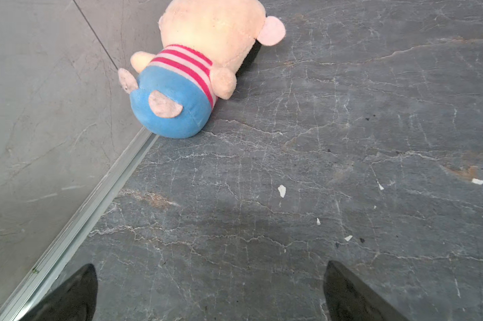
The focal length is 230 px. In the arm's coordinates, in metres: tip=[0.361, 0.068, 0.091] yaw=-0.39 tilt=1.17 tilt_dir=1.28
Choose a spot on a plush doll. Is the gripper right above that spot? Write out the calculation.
Plush doll: at (188, 73)
Spot straight below the gripper: (237, 308)
Error right in the image ≈ -0.021 m
Error up in the image ≈ 0.163 m
Image right, in the arm's axes = (cos(yaw), sin(yaw)) = (cos(-0.39), sin(-0.39)) = (0.925, -0.380)
Image up, in the arm's axes = (-sin(yaw), cos(yaw)) = (0.380, 0.925)
Move = error right * image right + error up * image up = -0.021 * (0.925, -0.380) + 0.163 * (0.380, 0.925) = (0.043, 0.159) m
Target = tip + move = (0.361, 0.068) + (0.043, 0.159) = (0.404, 0.227) m
Length of the move = sqrt(0.043^2 + 0.159^2) = 0.165 m
Lined up (within 0.02 m)? 0.165 >= 0.02, so no
